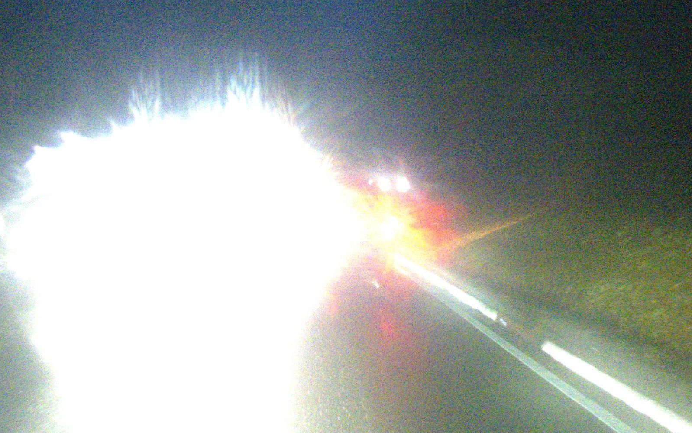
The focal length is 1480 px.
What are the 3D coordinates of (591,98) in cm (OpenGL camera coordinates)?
(626, 299, -3773)

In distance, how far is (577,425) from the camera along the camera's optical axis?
10.1m

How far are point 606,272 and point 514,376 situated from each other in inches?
337

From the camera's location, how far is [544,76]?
4549cm

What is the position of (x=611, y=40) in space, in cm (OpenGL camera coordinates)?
(655, 432, -3655)

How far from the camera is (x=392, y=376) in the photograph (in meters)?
12.5

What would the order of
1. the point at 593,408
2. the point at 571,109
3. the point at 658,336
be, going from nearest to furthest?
1. the point at 593,408
2. the point at 658,336
3. the point at 571,109

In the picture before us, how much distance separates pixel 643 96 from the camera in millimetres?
32483

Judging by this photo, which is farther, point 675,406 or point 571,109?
point 571,109

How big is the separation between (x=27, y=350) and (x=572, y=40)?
26289 mm

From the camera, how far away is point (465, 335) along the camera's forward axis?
16.4m

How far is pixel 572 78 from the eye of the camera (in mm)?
37825

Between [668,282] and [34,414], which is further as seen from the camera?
[668,282]

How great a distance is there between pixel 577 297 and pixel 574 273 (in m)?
1.89

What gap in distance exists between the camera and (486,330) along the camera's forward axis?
17.4m

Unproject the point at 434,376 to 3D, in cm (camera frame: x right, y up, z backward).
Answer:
(73, -132, -1235)

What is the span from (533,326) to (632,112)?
19.9 m

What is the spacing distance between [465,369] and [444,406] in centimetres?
229

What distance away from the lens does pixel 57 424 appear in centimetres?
945

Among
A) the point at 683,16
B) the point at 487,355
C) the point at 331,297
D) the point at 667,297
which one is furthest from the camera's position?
the point at 683,16

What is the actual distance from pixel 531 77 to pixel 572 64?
7.50m

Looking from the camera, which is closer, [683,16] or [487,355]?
[487,355]

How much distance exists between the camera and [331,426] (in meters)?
9.81
